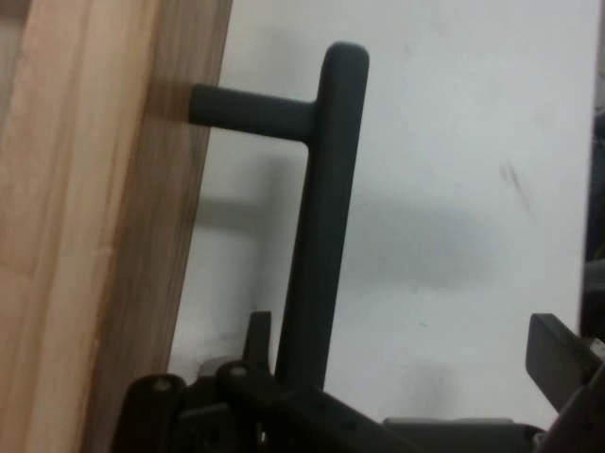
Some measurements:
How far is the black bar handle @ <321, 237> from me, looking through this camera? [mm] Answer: 163mm
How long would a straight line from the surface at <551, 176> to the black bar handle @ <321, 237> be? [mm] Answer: 150mm
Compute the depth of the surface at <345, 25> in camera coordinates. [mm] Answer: 266mm
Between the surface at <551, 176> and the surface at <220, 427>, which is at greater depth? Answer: the surface at <551, 176>
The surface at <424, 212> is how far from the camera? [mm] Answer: 258mm
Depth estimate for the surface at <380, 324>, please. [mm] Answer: 251mm
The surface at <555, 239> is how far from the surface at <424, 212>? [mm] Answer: 60mm
